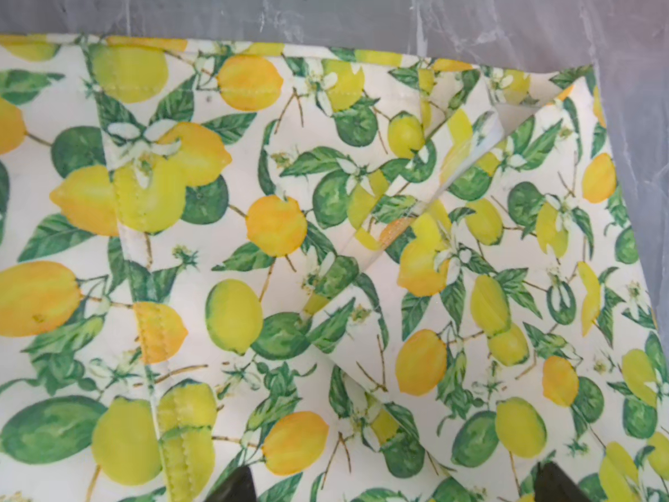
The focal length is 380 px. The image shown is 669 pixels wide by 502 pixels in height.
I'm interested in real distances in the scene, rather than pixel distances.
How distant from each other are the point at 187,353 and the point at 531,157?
0.552ft

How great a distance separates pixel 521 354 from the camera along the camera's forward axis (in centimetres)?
15.4

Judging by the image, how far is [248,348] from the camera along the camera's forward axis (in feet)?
0.50

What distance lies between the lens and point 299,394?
0.15 m

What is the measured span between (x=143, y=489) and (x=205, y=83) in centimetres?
13.6

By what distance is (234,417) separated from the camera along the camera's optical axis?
14.5 centimetres

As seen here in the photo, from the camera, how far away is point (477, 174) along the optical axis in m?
0.17

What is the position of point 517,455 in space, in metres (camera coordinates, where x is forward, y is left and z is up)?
(0.149, -0.079, -0.083)

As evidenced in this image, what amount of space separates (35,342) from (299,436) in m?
0.09

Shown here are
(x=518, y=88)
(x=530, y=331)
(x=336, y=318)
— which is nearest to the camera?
(x=336, y=318)

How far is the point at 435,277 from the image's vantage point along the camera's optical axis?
15.3 cm

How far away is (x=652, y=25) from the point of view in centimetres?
22.7

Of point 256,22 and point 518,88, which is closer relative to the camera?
point 256,22

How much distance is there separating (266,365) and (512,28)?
0.667ft

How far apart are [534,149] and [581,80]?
3.8 cm

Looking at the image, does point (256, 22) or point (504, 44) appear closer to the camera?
point (256, 22)

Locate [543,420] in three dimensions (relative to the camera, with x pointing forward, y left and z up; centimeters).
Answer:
(15.2, -9.3, -7.0)

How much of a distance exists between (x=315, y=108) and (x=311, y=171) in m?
0.03

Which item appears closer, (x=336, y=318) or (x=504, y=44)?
(x=336, y=318)

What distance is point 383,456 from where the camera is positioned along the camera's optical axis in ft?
0.50

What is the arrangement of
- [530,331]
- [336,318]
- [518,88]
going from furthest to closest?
[518,88], [530,331], [336,318]

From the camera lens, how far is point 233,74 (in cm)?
16.0

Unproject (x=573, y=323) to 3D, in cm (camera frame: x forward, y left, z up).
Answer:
(16.9, -11.9, -3.3)
